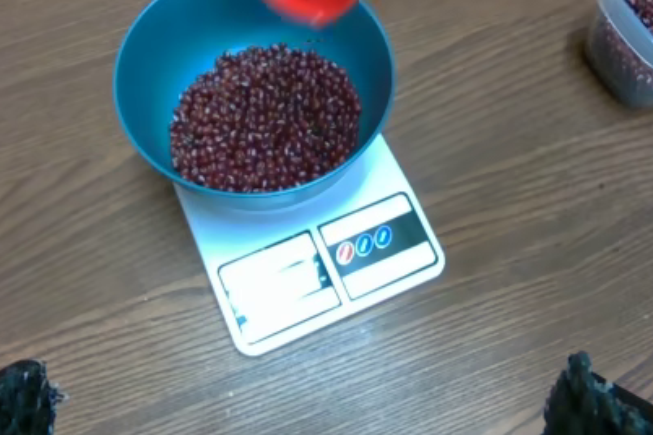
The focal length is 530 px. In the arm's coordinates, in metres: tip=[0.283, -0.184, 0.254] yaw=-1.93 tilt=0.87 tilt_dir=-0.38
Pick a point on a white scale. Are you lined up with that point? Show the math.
White scale: pixel (332, 263)
Spot straight below the gripper: (297, 426)
Offset right in the picture ≈ 0.022 m
Offset up in the picture ≈ 0.101 m
Picture right, in the arm's axes = (cos(yaw), sin(yaw)) = (cos(-1.93), sin(-1.93)) = (-0.352, -0.936)
Picture up, in the arm's axes = (-sin(yaw), cos(yaw)) = (0.936, -0.352)
Move = offset right · picture right + offset up · picture up = 0.022 · (-0.352, -0.936) + 0.101 · (0.936, -0.352) = (0.087, -0.056) m
Target = tip + move = (0.283, -0.184) + (0.087, -0.056) = (0.370, -0.240) m
Length of the move = √(0.087² + (-0.056)²) = 0.103 m
Lined up (within 0.02 m)? 0.103 ≥ 0.02, so no
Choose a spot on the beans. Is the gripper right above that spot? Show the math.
Beans: pixel (263, 117)
Spot straight below the gripper: (297, 426)
Offset right in the picture ≈ -0.026 m
Offset up in the picture ≈ 0.192 m
Picture right, in the arm's axes = (cos(yaw), sin(yaw)) = (cos(-1.93), sin(-1.93)) = (-0.352, -0.936)
Picture up, in the arm's axes = (-sin(yaw), cos(yaw)) = (0.936, -0.352)
Move = offset right · picture right + offset up · picture up = -0.026 · (-0.352, -0.936) + 0.192 · (0.936, -0.352) = (0.189, -0.043) m
Target = tip + move = (0.283, -0.184) + (0.189, -0.043) = (0.472, -0.227) m
Length of the move = √(0.189² + (-0.043)²) = 0.194 m
Lined up (within 0.02 m)? 0.194 ≥ 0.02, so no
